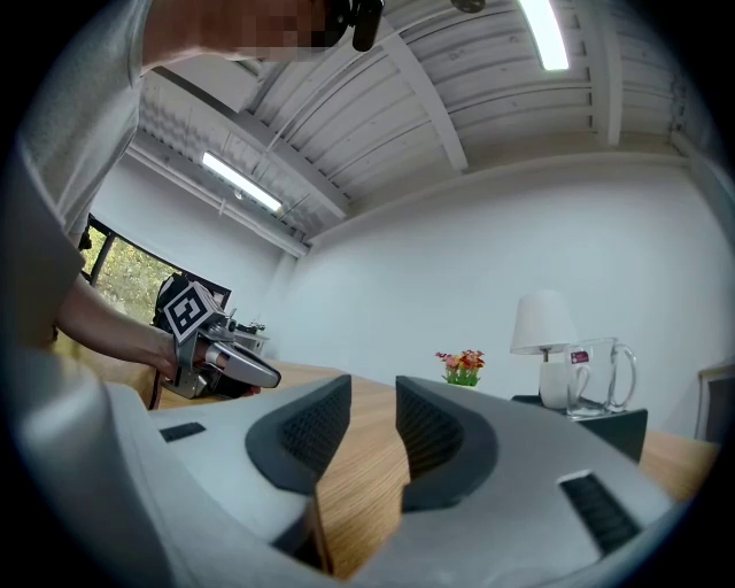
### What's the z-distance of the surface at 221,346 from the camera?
Somewhere near 190 millimeters.

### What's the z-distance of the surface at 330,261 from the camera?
Somewhere near 2527 millimeters.

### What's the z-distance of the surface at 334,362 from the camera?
Somewhere near 1725 millimeters.

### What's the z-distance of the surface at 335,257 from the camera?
Somewhere near 2449 millimeters.

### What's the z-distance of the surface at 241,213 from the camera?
Somewhere near 2441 millimeters.

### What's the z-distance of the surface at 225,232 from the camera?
Somewhere near 2765 millimeters.

